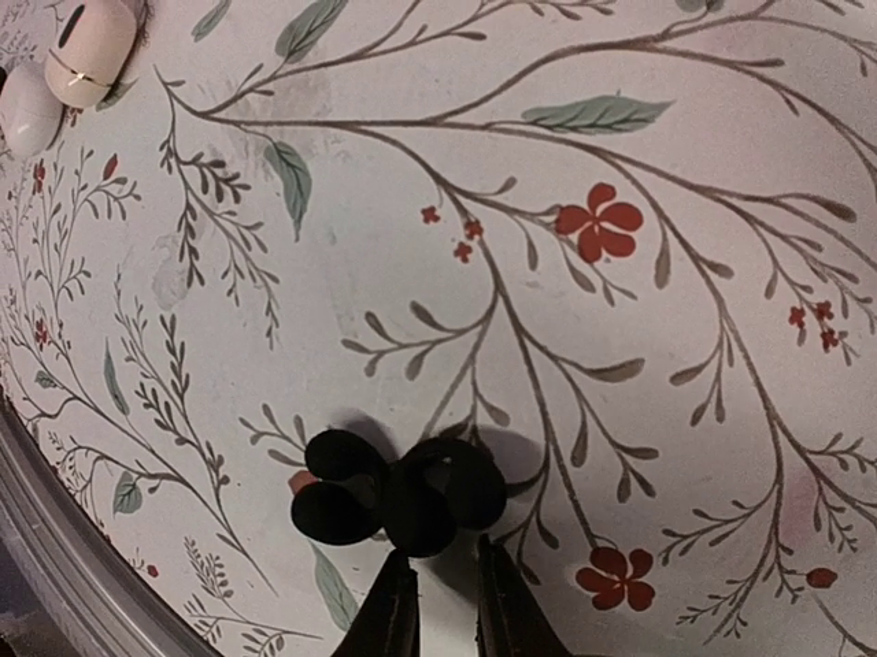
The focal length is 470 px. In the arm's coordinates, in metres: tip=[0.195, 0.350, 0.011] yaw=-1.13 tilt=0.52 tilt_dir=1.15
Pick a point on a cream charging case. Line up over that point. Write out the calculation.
Cream charging case: at (89, 51)
Spot straight below the gripper: (446, 564)
Gap right in the picture ~ -0.125 m
Gap up in the picture ~ 0.152 m
Picture right, in the arm's axes = (cos(yaw), sin(yaw)) = (cos(-1.13), sin(-1.13)) = (0.427, -0.904)
Picture up, in the arm's axes = (-sin(yaw), cos(yaw)) = (0.904, 0.427)
Move = gap right * picture right + gap up * picture up = -0.125 * (0.427, -0.904) + 0.152 * (0.904, 0.427) = (0.084, 0.178) m
Target = tip + move = (0.195, 0.350) + (0.084, 0.178) = (0.279, 0.528) m
Length of the move = sqrt(0.084**2 + 0.178**2) = 0.197 m
Lined up already (within 0.02 m)? 0.197 >= 0.02, so no
